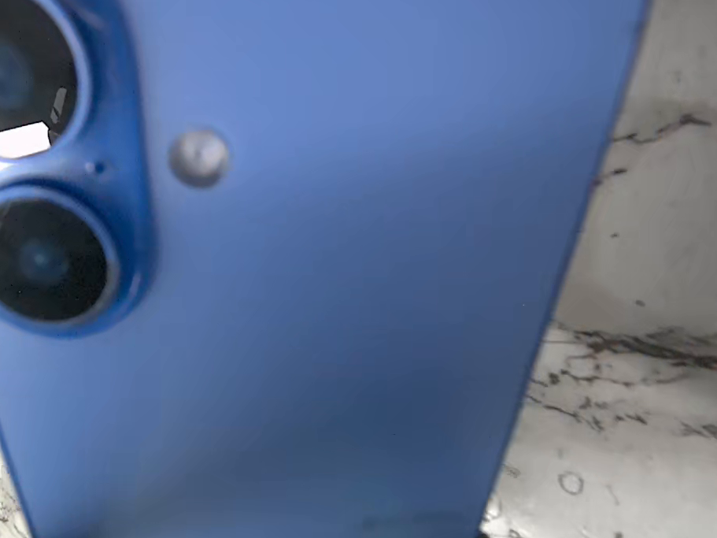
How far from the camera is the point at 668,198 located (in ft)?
0.46

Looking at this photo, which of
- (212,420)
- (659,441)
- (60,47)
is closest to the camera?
(60,47)

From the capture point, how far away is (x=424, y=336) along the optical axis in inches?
2.57

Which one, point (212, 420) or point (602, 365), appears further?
point (602, 365)

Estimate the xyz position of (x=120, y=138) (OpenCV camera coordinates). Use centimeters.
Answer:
(-2.3, -1.2, 4.7)

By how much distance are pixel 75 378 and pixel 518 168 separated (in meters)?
0.05

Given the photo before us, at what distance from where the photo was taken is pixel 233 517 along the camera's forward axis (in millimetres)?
74

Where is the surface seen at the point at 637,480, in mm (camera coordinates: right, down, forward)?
(65, 48, 146)

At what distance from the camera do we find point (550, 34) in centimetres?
5.2

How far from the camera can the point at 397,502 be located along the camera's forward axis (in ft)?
0.26

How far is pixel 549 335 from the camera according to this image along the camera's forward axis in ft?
0.50

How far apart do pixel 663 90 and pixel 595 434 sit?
7.8 centimetres

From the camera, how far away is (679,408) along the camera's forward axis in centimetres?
14.2

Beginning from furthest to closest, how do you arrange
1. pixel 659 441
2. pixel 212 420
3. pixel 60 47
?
pixel 659 441 → pixel 212 420 → pixel 60 47

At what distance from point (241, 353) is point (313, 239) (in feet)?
0.05

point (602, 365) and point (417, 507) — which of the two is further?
point (602, 365)

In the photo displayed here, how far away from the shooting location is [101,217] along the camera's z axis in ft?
0.16

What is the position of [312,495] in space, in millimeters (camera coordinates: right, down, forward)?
(-7, 30, 75)

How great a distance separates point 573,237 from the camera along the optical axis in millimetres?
64

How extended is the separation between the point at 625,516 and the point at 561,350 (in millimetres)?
39

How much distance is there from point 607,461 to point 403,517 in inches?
3.43

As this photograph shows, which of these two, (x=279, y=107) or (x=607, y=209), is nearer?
(x=279, y=107)
